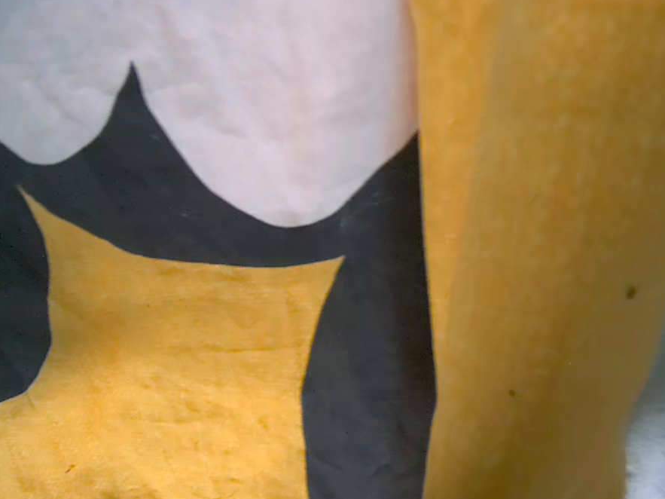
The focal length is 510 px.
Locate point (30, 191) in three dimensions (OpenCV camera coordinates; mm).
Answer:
(-103, -17, 200)

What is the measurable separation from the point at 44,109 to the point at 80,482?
0.432 feet

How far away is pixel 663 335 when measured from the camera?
111mm

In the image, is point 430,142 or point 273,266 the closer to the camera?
point 430,142

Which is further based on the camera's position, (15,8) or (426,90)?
(15,8)

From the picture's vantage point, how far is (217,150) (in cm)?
15.8

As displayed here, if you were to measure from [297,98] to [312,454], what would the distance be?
0.10 meters

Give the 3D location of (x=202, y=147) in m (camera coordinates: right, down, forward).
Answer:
(-0.036, -0.026, 0.160)

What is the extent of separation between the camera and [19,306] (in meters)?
0.21

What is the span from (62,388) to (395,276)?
5.86 inches

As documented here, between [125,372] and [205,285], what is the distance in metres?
0.05

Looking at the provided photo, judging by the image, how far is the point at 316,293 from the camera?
5.87 inches

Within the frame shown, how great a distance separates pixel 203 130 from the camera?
159mm

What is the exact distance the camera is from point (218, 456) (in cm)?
17.7

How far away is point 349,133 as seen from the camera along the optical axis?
0.13 m

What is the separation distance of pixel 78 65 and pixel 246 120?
0.06m

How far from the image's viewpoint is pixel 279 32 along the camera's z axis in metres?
0.14

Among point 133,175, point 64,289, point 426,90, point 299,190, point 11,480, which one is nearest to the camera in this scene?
point 426,90

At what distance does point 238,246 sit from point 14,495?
0.17m

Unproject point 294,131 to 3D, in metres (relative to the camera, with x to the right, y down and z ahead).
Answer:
(-0.009, -0.028, 0.142)

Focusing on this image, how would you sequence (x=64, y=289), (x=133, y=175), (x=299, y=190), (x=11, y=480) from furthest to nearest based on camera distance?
(x=11, y=480), (x=64, y=289), (x=133, y=175), (x=299, y=190)

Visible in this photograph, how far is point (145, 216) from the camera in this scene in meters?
0.18
